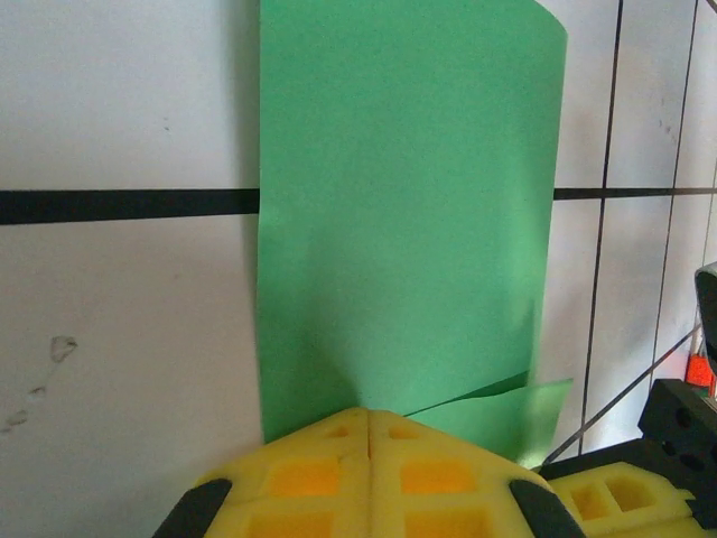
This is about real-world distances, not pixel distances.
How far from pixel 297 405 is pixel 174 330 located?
0.028m

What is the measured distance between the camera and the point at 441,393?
0.112 meters

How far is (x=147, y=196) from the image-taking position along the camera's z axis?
2.41 inches

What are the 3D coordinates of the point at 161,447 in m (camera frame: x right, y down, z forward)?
(-0.030, 0.027, 0.067)

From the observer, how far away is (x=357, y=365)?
0.091m

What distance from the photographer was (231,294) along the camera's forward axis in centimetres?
7.2

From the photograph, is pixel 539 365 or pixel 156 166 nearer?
pixel 156 166

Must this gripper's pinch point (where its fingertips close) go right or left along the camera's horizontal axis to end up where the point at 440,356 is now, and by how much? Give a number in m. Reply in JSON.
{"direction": "right", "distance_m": 0.019}

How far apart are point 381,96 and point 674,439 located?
0.152 meters

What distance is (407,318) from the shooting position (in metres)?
0.099

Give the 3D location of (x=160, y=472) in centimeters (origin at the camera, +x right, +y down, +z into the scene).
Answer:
(-3.0, 3.1, 6.7)

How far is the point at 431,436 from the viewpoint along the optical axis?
7.7 cm

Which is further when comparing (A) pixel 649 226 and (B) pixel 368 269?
(A) pixel 649 226

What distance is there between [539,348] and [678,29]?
17.4 cm

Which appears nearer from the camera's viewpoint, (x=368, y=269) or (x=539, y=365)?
(x=368, y=269)

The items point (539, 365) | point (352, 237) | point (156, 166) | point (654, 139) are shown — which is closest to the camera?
point (156, 166)

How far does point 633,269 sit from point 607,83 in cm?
9.1

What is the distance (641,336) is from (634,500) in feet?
0.422

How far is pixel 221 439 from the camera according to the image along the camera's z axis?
0.074 metres

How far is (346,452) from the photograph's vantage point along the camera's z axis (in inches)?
2.84

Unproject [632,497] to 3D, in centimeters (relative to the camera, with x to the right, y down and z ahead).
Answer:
(8.1, 6.6, 12.9)

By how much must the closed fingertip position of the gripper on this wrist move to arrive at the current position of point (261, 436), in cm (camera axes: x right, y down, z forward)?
(-1.8, -0.5, -1.5)

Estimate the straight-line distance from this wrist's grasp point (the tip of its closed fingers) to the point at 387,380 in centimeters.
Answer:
1.2

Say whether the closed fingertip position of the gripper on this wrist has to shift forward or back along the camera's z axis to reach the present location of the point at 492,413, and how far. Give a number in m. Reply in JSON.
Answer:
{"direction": "forward", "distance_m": 0.036}

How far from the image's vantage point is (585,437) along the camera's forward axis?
0.193 metres

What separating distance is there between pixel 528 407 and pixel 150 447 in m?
0.120

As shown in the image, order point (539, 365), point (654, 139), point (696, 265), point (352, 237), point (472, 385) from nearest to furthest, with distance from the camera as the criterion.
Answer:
point (352, 237), point (472, 385), point (539, 365), point (654, 139), point (696, 265)
